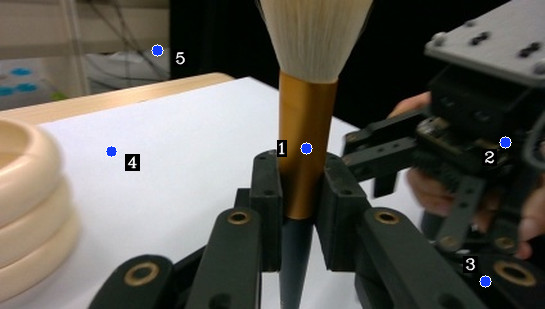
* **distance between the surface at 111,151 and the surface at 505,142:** 56.3 cm
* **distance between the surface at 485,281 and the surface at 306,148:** 5.1 cm
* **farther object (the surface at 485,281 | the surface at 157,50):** The surface at 157,50
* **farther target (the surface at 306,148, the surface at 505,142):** The surface at 505,142
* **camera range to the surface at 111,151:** 51.7 cm
